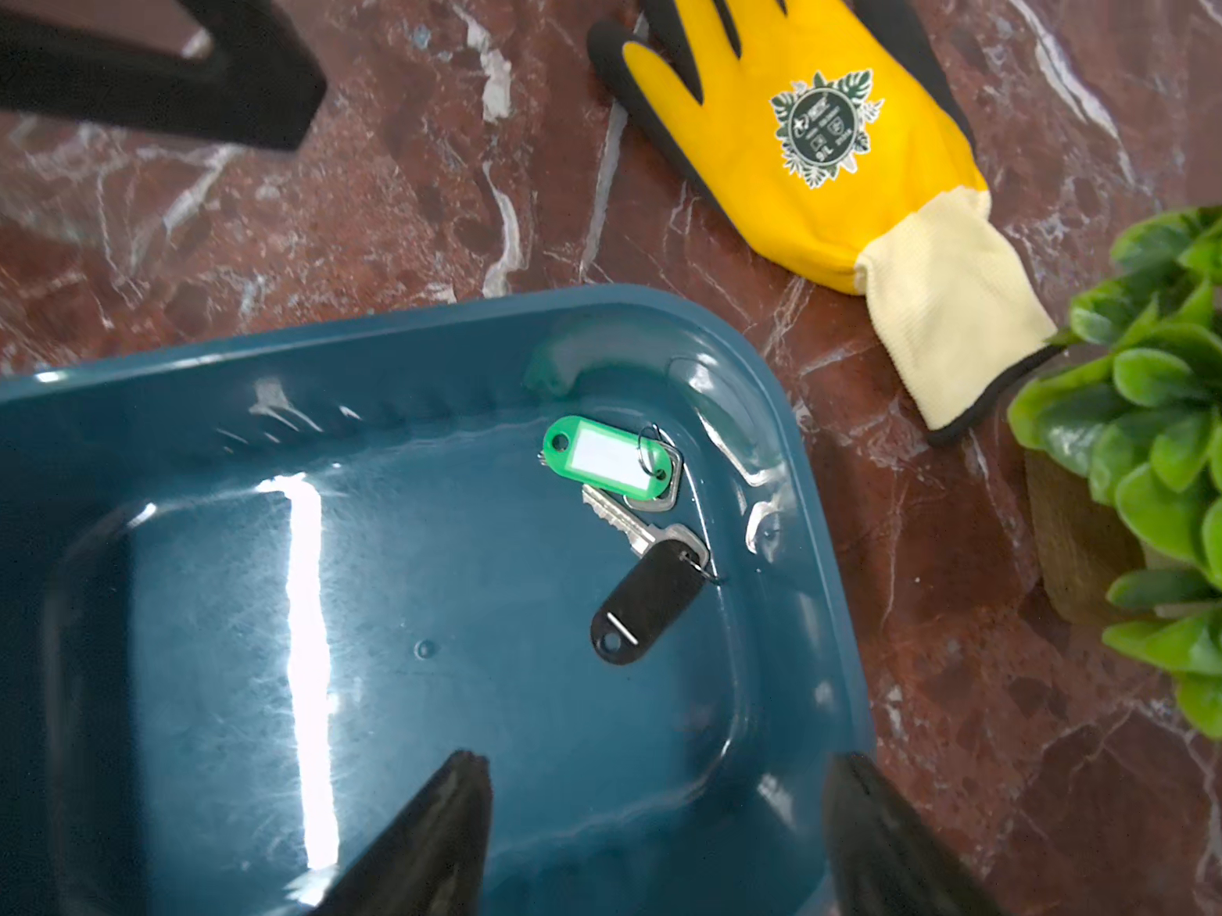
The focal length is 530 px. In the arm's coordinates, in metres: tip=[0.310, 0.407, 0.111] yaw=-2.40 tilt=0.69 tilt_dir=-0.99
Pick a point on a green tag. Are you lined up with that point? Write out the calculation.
Green tag: at (611, 459)
Spot straight below the gripper: (622, 685)
Offset right in the image ~ -0.006 m
Offset up in the image ~ 0.075 m
Image right, in the arm's axes = (cos(yaw), sin(yaw)) = (cos(-2.40), sin(-2.40)) = (-0.737, -0.675)
Image up, in the arm's axes = (-sin(yaw), cos(yaw)) = (0.675, -0.737)
Move = offset right * image right + offset up * image up = -0.006 * (-0.737, -0.675) + 0.075 * (0.675, -0.737) = (0.055, -0.051) m
Goal = tip + move = (0.310, 0.407) + (0.055, -0.051) = (0.365, 0.356) m
Distance to move = sqrt(0.055**2 + (-0.051)**2) = 0.075 m
Lined up (within 0.02 m)? 0.075 >= 0.02, so no
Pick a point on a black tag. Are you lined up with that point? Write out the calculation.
Black tag: at (647, 602)
Spot straight below the gripper: (622, 685)
Offset right in the image ~ 0.009 m
Offset up in the image ~ 0.027 m
Image right, in the arm's axes = (cos(yaw), sin(yaw)) = (cos(-2.40), sin(-2.40)) = (-0.737, -0.675)
Image up, in the arm's axes = (-sin(yaw), cos(yaw)) = (0.675, -0.737)
Move = offset right * image right + offset up * image up = 0.009 * (-0.737, -0.675) + 0.027 * (0.675, -0.737) = (0.012, -0.026) m
Goal = tip + move = (0.310, 0.407) + (0.012, -0.026) = (0.322, 0.381) m
Distance to move = sqrt(0.012**2 + (-0.026)**2) = 0.029 m
Lined up (within 0.02 m)? 0.029 >= 0.02, so no
